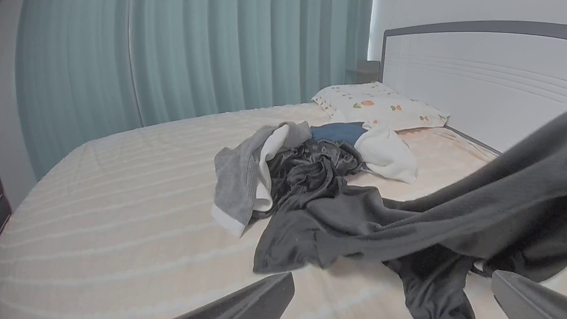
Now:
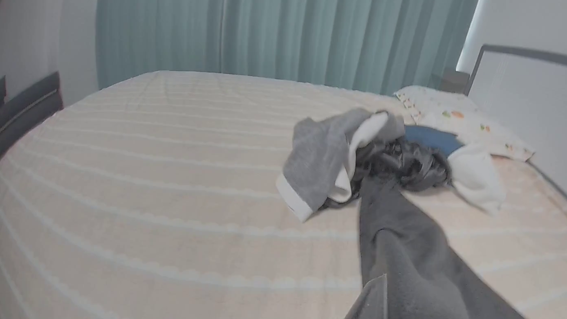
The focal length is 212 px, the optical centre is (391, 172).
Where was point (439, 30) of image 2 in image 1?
[342, 26]
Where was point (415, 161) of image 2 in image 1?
[324, 157]
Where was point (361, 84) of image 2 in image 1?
[280, 98]
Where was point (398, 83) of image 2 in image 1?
[315, 87]
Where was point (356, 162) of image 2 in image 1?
[270, 173]
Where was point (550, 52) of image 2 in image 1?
[442, 23]
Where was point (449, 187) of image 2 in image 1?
[366, 170]
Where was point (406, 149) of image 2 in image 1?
[314, 149]
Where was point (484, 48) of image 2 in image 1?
[386, 34]
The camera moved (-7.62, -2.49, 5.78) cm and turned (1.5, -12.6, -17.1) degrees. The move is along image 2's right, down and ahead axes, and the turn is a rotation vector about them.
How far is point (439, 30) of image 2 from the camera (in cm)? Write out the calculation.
Match in image 1: (342, 26)
Lens distortion: too large to triangulate
Depth ≈ 132.6 cm
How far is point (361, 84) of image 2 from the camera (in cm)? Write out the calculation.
Match in image 1: (280, 98)
Lens distortion: too large to triangulate
Depth ≈ 145.4 cm
